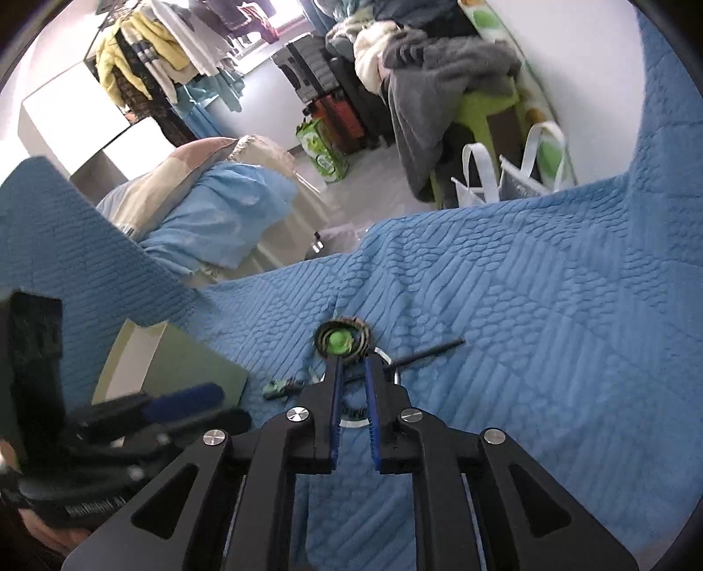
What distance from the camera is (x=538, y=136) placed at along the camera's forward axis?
0.336 metres

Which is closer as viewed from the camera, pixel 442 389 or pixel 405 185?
pixel 442 389

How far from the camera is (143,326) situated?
0.362 m

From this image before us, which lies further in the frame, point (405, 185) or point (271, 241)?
point (405, 185)

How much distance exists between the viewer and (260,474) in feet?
0.172

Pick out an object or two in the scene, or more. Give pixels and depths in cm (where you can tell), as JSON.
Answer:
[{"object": "open pale green box", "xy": [176, 374], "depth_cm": 19.6}, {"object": "small green ornament", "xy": [277, 389], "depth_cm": 22.1}, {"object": "thin black hair stick", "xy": [431, 350], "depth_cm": 19.1}, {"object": "green stool", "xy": [479, 110], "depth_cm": 41.8}, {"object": "black oval bracelet", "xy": [343, 341]}]

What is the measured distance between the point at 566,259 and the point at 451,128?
20.05 inches

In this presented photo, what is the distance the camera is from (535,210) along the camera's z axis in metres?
0.219

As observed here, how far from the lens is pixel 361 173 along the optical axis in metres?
1.330

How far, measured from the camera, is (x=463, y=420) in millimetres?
155

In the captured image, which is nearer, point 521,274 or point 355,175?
point 521,274

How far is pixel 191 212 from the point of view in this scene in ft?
1.611

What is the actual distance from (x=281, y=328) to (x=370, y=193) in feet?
3.333

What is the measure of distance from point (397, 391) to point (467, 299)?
0.468ft

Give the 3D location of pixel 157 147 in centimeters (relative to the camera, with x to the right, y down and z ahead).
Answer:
(-170.1, -129.5, 167.5)

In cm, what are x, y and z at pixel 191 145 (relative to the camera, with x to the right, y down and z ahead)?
(-39.2, -36.8, 51.0)

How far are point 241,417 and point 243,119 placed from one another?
2.493m

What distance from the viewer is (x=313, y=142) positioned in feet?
3.963
